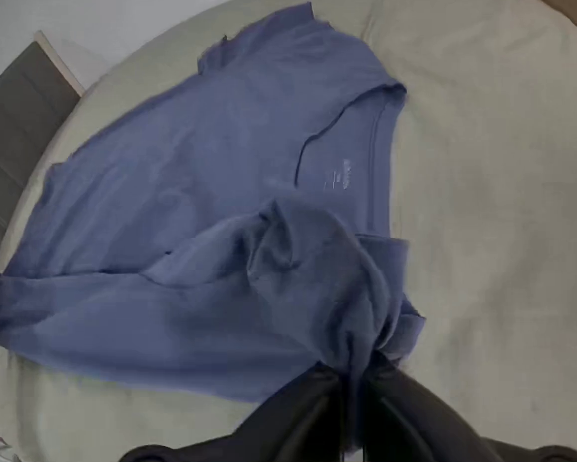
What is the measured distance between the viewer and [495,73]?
0.194 meters

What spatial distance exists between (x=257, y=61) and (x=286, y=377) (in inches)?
13.82

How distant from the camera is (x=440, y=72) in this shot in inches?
8.49

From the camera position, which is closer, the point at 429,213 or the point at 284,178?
the point at 429,213

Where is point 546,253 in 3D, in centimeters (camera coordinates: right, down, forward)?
(14.9, 1.3, 11.6)

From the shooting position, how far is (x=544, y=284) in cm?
11.0

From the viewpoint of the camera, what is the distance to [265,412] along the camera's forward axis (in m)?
0.073

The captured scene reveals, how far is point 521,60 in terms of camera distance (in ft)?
0.632

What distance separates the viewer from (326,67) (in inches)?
10.53

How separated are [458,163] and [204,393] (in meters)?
0.227

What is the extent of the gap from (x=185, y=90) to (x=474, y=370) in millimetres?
440

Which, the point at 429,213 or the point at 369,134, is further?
the point at 369,134

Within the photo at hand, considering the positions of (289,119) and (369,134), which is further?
(289,119)

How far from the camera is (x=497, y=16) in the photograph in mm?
247

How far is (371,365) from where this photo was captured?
0.304 feet

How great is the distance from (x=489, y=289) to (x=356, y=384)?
0.313ft

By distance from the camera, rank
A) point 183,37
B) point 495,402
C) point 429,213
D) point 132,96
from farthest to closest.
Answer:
point 183,37
point 132,96
point 429,213
point 495,402

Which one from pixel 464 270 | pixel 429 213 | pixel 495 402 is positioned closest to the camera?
pixel 495 402

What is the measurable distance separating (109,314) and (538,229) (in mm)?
316

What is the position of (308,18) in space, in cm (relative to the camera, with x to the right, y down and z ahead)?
(1.1, -32.4, 35.6)

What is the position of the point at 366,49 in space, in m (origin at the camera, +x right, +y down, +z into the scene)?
(0.075, -0.202, 0.262)

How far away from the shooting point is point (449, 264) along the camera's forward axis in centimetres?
13.9

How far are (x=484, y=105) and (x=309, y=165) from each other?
0.157 meters
